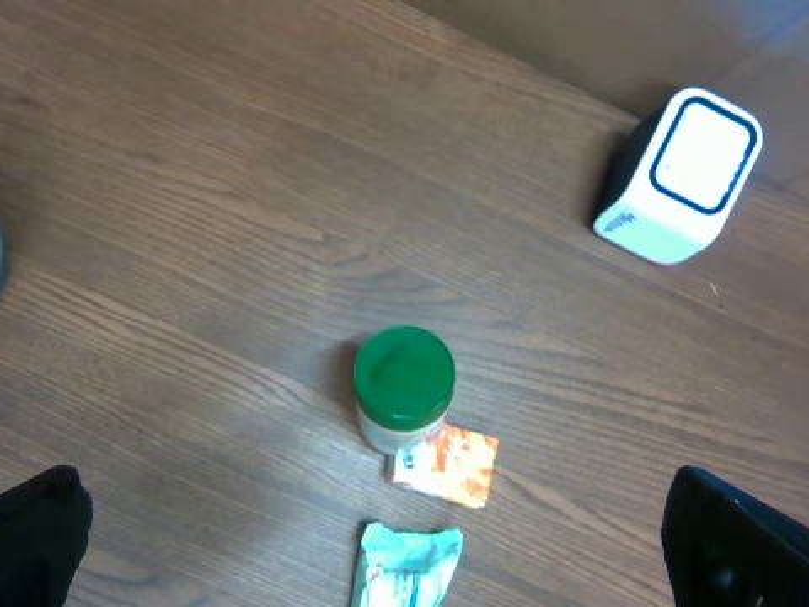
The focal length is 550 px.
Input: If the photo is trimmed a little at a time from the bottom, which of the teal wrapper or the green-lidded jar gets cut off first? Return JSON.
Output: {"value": "the teal wrapper"}
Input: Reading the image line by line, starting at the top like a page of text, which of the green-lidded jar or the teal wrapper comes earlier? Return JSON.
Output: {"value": "the green-lidded jar"}
